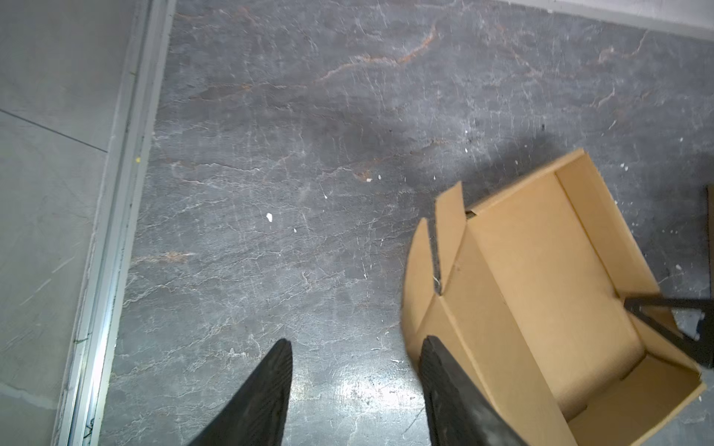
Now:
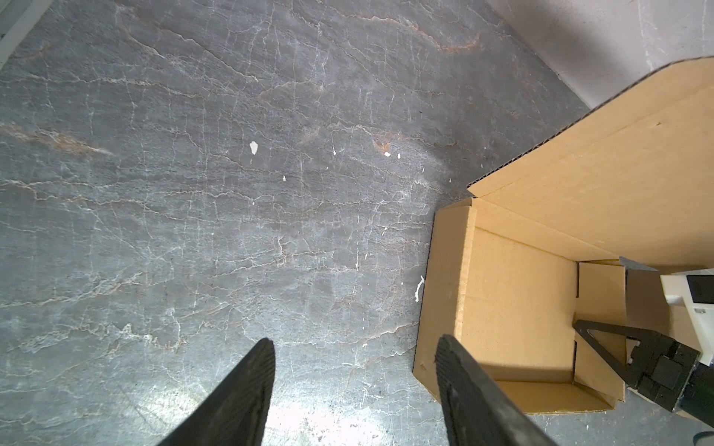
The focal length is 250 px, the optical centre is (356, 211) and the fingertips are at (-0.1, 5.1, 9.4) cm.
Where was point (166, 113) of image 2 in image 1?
[214, 217]
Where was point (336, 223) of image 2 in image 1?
[340, 249]
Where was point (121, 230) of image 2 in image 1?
[212, 296]
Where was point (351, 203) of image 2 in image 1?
[349, 229]
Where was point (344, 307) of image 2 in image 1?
[362, 309]
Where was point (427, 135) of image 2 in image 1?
[402, 147]
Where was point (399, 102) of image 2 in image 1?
[368, 132]
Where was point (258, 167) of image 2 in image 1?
[276, 229]
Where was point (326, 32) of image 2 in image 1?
[295, 108]
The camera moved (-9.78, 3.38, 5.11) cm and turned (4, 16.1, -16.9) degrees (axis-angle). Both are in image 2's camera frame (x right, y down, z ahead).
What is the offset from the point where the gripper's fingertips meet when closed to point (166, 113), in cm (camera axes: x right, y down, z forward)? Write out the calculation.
In image 1: (214, 217)
Lens distortion: small
With the camera's turn undone = (214, 217) rotated by (-4, -16.1, 16.9) degrees = (105, 174)
Shift in x = 105 - 166 = -61 px
Pixels from centre = 105 - 356 = -251 px
Depth = (focal length * move right - pixels from centre * move ahead) / shift = (250 * (-9.78) - (-251) * 5.11) / (-61) = (-2445 - (-1282.61)) / (-61) = -1162.39 / (-61) = 19.1 cm
Right of the camera ~ -14.6 cm
Down from the camera ~ -6.9 cm
Offset = (right, down, depth) - fingertips = (-14.6, -6.9, 19.1) - (-0.1, 5.1, 9.4) = (-14.5, -12.0, 9.7) cm
Between the fingers? no
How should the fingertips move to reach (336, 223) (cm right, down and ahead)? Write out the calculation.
In image 1: (340, 249)
Lens distortion: small
With the camera's turn undone = (340, 249) rotated by (-4, -16.1, 16.9) degrees = (252, 252)
Shift in x = 252 - 336 = -84 px
Pixels from centre = 252 - 356 = -104 px
Depth = (focal length * move right - pixels from centre * move ahead) / shift = (250 * (-9.78) - (-104) * 5.11) / (-84) = (-2445 - (-531.44)) / (-84) = -1913.56 / (-84) = 22.8 cm
Right of the camera = (x - centre x) * depth / focal length = (336 - 356) * 22.8 / 250 = -1.8 cm
Down from the camera = (y - centre y) * depth / focal length = (223 - 211) * 22.8 / 250 = 1.1 cm
Offset = (right, down, depth) - fingertips = (-1.8, 1.1, 22.8) - (-0.1, 5.1, 9.4) = (-1.7, -4.0, 13.4) cm
Between the fingers? no
